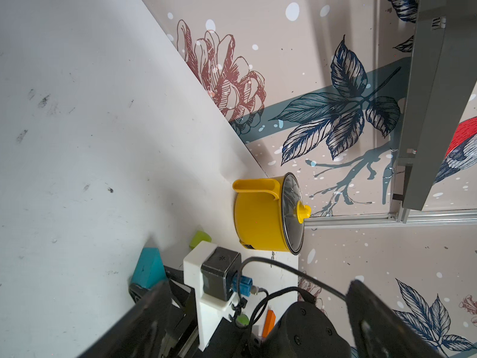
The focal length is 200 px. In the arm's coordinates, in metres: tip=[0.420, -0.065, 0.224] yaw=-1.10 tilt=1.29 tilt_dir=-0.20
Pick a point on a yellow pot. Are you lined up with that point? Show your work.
Yellow pot: pixel (270, 211)
Where the gripper would land if lowered straight down: (43, 276)
Gap right in the image ≈ 0.279 m
Gap up in the image ≈ 0.097 m
Image right, in the arm's axes = (cos(yaw), sin(yaw)) = (cos(-1.10), sin(-1.10)) = (0.454, -0.891)
Image up, in the arm's axes = (-sin(yaw), cos(yaw)) = (0.891, 0.454)
Move = gap right × image right + gap up × image up = 0.279 × (0.454, -0.891) + 0.097 × (0.891, 0.454) = (0.213, -0.205) m
Goal = tip + move = (0.420, -0.065) + (0.213, -0.205) = (0.633, -0.270) m
Length of the move = √(0.213² + (-0.205)²) = 0.296 m
Lined up (within 0.02 m)? 0.296 ≥ 0.02, so no
